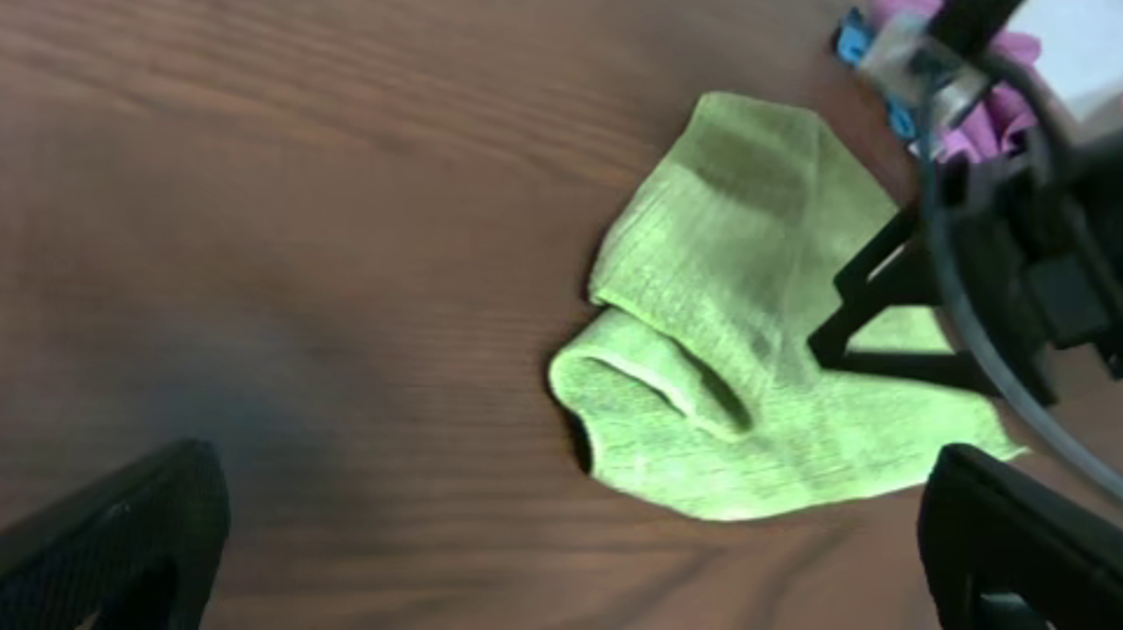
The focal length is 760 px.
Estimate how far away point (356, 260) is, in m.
0.291
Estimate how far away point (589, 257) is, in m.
0.358
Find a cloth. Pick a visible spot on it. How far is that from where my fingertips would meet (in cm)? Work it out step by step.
Where the fingertips would meet: at (558, 480), depth ≈ 9.5 cm
Cloth: at (734, 435), depth ≈ 33.4 cm
Forward = object depth - fingertip depth = 33.4 - 9.5 = 23.9 cm
Right of the fingertips ≈ 7.5 cm
Down from the fingertips ≈ 6.5 cm
Straight-line distance = √(forward² + right² + down²) = √(23.9² + 7.5² + 6.5²) = 25.9 cm
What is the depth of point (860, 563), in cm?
33.3
